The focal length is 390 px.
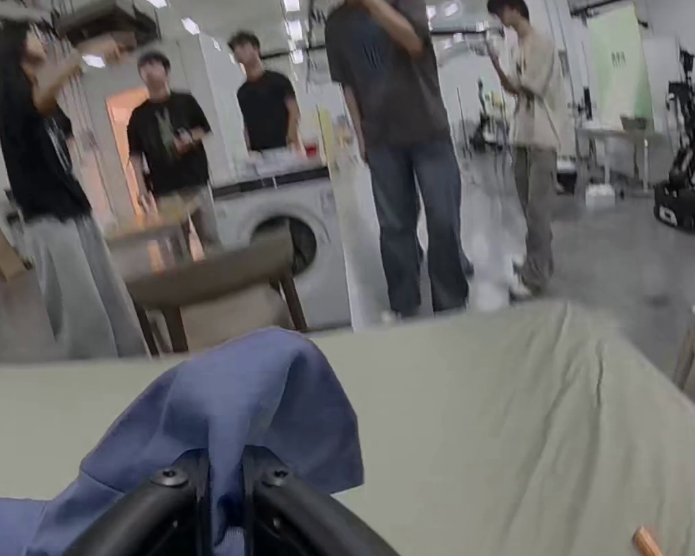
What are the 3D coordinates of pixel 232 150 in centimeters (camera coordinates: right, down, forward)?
(-198.2, -231.7, 652.1)

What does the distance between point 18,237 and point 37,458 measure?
609.8 centimetres

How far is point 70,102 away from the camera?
5011 mm

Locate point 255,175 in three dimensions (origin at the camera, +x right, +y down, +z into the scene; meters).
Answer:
(-0.425, -0.493, 1.782)

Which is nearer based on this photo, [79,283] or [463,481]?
[463,481]

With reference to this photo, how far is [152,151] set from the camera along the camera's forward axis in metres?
2.07

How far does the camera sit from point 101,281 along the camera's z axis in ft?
4.21

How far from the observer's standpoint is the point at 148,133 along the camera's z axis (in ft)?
6.70

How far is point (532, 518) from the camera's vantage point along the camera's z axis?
402 mm

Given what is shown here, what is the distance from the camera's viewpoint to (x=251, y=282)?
105.9 centimetres

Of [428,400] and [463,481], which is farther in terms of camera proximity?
[428,400]

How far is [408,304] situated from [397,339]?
3.860ft

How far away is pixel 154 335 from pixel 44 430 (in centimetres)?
77.0

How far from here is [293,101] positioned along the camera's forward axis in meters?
2.49

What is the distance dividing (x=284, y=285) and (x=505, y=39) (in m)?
2.04

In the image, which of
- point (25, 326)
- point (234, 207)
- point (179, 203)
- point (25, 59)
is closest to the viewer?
point (25, 59)

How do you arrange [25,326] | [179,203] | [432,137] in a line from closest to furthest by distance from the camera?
[432,137] → [179,203] → [25,326]

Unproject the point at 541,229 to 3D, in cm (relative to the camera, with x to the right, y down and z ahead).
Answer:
(111.3, -26.6, 207.9)

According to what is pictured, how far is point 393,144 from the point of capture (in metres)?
1.61

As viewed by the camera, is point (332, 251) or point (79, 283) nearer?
point (79, 283)

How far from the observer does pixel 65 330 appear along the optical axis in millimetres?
1148

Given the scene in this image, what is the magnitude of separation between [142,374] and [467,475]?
703 mm

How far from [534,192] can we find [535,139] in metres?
0.29
